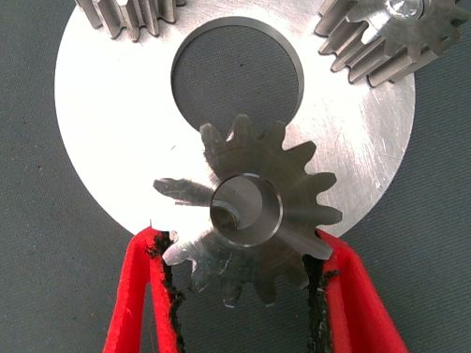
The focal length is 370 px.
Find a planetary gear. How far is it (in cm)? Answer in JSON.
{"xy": [254, 236], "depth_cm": 7.9}
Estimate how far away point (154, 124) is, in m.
0.130
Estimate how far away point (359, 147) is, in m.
0.132
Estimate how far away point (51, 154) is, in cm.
13.4
